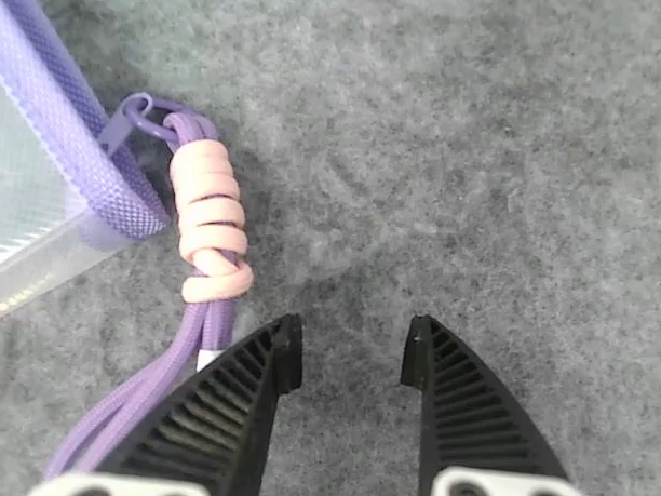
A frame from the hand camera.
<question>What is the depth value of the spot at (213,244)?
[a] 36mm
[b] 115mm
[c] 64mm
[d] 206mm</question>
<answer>[b]</answer>
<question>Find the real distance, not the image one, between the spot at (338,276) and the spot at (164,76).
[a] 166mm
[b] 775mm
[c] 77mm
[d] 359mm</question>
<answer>[c]</answer>
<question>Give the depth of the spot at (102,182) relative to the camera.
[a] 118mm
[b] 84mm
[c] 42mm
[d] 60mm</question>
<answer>[a]</answer>
